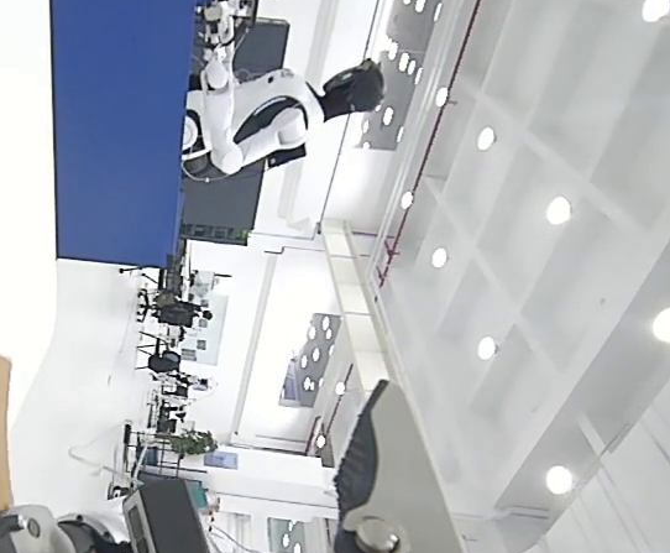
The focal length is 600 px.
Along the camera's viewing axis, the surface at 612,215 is 6.17 meters out.
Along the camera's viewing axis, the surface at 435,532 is 0.10 meters out.
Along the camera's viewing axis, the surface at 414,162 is 8.72 meters out.
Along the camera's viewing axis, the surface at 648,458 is 5.71 meters out.
